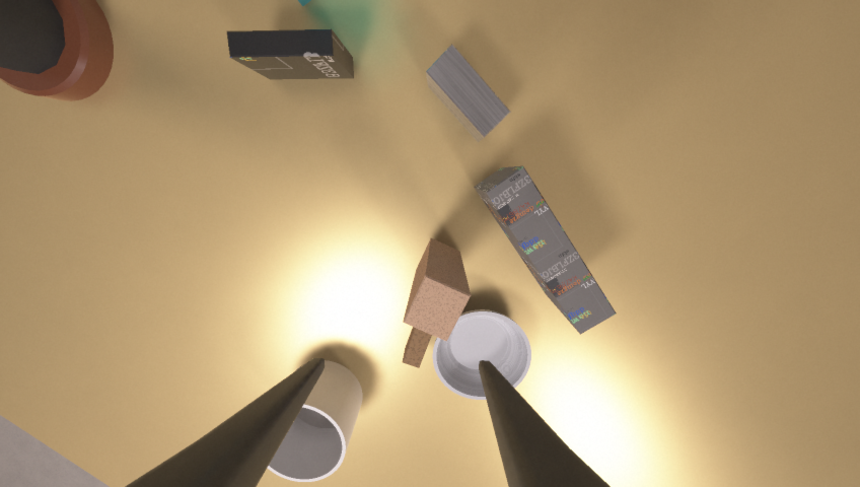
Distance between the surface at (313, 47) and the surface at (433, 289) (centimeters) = 16.2
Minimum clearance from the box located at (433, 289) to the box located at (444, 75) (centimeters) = 8.4
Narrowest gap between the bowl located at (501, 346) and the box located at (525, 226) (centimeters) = 3.2
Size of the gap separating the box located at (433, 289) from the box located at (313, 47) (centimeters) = 13.6
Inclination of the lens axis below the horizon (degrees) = 77
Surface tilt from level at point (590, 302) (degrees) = 0
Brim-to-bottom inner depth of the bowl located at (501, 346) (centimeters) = 2.0
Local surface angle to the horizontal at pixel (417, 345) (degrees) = 0
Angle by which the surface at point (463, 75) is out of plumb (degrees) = 90
